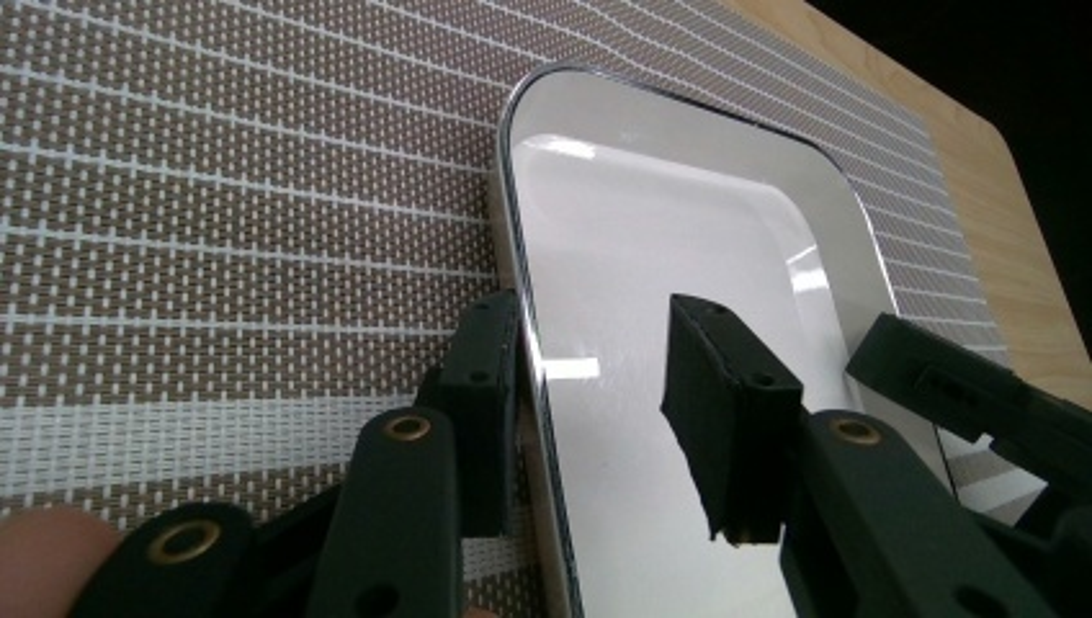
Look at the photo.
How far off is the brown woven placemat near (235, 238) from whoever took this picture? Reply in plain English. It's roughly 3.7 inches from the lens.
